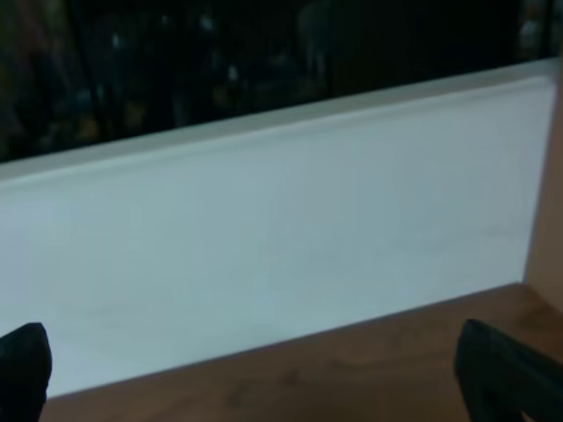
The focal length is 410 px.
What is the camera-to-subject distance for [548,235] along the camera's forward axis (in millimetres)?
695

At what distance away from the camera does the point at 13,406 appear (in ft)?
0.27

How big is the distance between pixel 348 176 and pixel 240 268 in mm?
212

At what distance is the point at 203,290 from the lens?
62.6 centimetres

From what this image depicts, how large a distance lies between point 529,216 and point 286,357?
1.538 feet

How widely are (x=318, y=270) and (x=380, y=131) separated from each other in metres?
0.23

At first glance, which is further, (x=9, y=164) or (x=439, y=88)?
(x=439, y=88)

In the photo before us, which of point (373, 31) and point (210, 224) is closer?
point (210, 224)

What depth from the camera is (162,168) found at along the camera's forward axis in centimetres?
53.9

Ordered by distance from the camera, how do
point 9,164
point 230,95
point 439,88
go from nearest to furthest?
point 9,164 → point 439,88 → point 230,95

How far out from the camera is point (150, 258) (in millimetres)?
585

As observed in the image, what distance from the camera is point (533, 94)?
0.63 m

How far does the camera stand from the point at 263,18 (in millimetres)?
638

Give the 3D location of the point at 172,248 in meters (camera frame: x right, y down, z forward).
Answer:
(-0.158, 0.054, 0.587)

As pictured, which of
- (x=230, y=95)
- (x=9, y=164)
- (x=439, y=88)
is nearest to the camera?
(x=9, y=164)

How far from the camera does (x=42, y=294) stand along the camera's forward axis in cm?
56.5

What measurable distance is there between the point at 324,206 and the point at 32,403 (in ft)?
1.80

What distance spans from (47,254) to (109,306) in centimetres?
11.9

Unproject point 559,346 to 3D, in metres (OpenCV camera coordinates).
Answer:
(0.411, 0.200, 0.643)

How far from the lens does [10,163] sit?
522 mm

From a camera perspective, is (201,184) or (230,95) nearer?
(201,184)

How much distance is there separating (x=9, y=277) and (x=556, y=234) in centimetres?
82.3

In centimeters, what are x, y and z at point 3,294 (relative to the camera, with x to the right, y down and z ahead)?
(-39.3, 11.8, 55.1)
